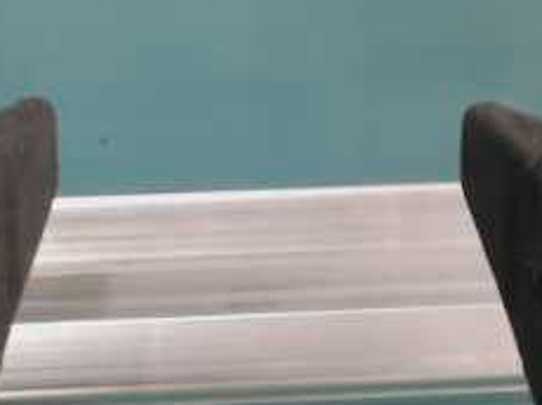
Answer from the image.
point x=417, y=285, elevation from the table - 25 mm.
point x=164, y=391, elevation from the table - 26 mm.
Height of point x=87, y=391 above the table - 26 mm.
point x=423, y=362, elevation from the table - 27 mm.
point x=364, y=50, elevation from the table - 0 mm.
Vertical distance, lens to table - 249 mm.
